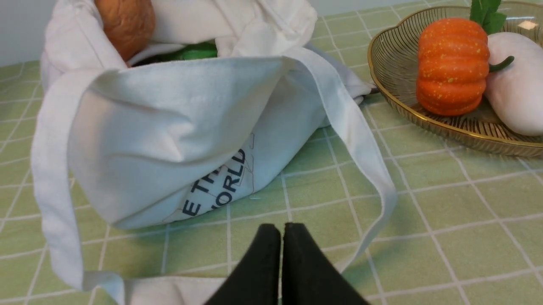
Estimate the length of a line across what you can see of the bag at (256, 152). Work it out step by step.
Physical size ≈ 19.2 cm
Edge pixels: (31, 152), (379, 152)
Size in the image = 379 - 31 = 348 px
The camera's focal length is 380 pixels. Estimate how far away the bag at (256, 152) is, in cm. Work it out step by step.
Distance = focal length · physical size / size in the image = 380 · 19.2 / 348 = 21.0 cm
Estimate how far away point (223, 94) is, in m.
0.22
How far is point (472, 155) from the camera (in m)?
0.32
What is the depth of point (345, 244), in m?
0.27
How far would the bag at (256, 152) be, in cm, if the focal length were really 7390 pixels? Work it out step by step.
Distance = focal length · physical size / size in the image = 7390 · 19.2 / 348 = 407.7 cm
